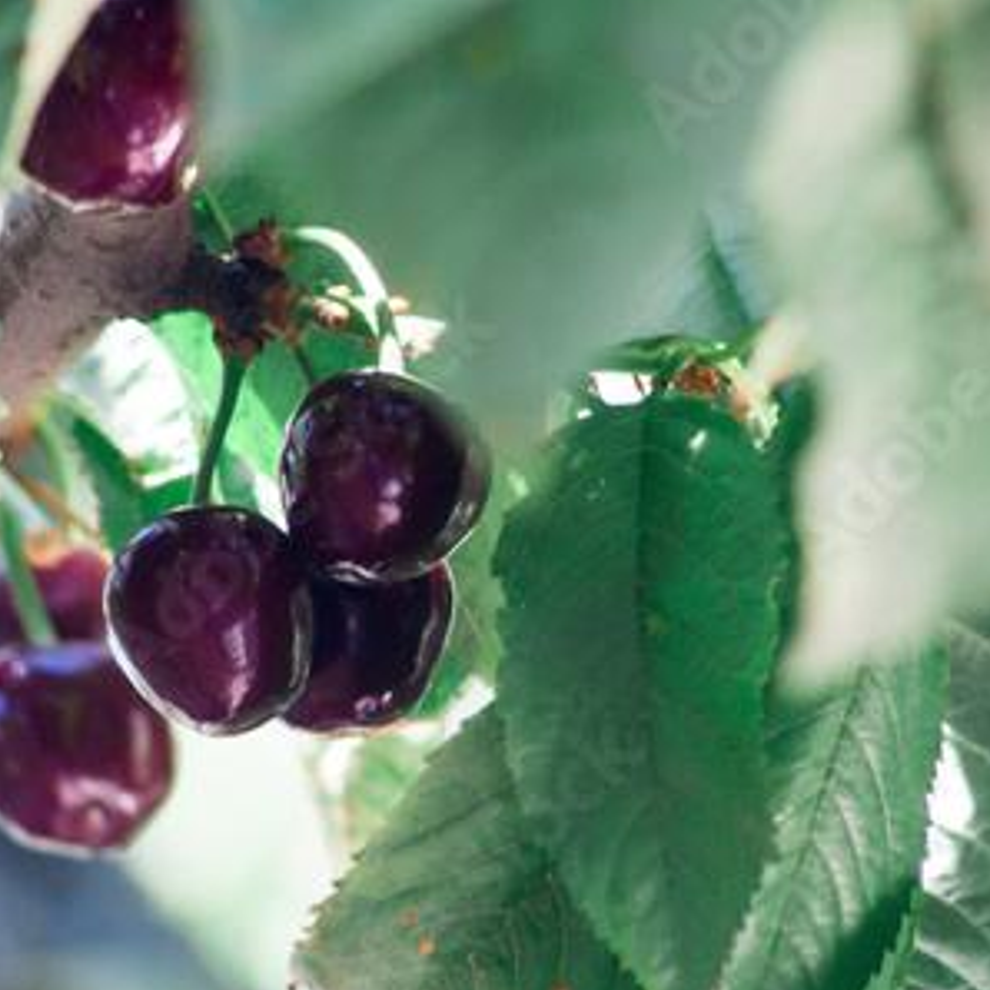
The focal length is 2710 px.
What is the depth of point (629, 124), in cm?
15.4
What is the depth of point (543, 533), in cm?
30.2
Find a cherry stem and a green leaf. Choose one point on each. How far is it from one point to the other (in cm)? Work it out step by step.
Cherry stem: pixel (217, 430), depth ≈ 33.3 cm
Green leaf: pixel (649, 682), depth ≈ 29.0 cm
Offset in the image plane ≈ 5.6 cm
Depth offset = 33.3 − 29.0 = 4.3 cm
Distance = √(offset in the image plane² + depth offset²) = √(5.6² + 4.3²) = 7.1 cm
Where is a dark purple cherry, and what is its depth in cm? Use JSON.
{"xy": [121, 104], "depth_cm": 27.8}
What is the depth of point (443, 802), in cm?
32.1
